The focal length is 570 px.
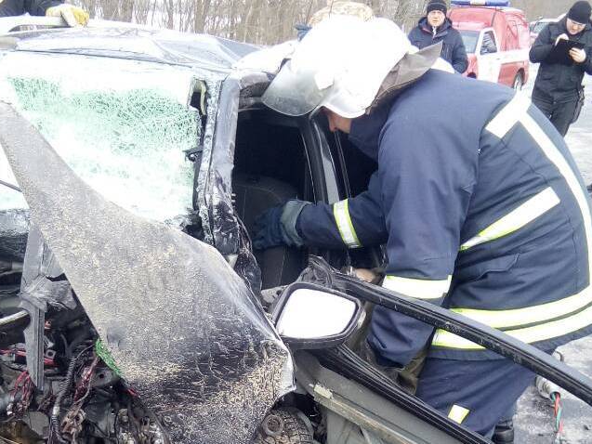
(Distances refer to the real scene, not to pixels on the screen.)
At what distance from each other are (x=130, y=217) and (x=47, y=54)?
3.24 feet

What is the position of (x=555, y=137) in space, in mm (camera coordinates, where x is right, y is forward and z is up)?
(819, 1814, 266)

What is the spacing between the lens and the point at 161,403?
1.21 metres

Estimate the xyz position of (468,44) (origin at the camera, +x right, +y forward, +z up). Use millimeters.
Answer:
(3261, 10822, 3360)

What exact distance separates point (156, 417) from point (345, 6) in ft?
10.1

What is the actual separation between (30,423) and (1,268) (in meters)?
0.46

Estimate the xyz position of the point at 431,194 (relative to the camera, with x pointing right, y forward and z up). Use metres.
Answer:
(0.37, 1.58, 0.08)

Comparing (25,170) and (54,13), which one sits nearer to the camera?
(25,170)

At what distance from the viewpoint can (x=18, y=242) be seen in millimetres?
1612

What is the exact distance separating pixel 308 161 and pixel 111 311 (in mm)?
1268

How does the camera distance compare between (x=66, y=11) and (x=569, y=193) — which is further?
(x=66, y=11)

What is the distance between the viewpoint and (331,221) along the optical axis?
6.56 feet

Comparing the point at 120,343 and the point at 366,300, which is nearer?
the point at 120,343

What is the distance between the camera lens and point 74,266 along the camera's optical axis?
1.13 metres

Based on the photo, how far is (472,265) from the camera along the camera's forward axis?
71.0 inches

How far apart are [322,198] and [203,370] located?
3.55 ft

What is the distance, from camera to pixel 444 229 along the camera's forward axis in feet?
5.29

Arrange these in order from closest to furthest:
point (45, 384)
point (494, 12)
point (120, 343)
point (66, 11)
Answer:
point (120, 343)
point (45, 384)
point (66, 11)
point (494, 12)

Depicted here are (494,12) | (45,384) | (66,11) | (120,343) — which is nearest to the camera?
(120,343)

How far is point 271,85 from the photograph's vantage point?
1.90m

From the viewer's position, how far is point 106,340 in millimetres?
1131

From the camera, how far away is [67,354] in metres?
1.53

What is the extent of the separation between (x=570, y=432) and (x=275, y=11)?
8987 millimetres
